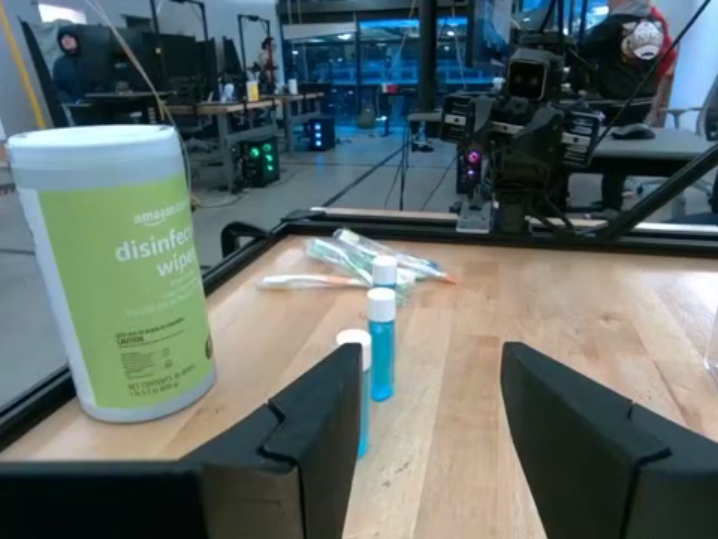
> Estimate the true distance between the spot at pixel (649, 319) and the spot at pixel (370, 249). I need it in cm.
39.1
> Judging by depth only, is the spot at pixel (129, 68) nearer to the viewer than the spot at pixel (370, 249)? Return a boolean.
false
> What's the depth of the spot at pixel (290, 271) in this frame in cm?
69.0
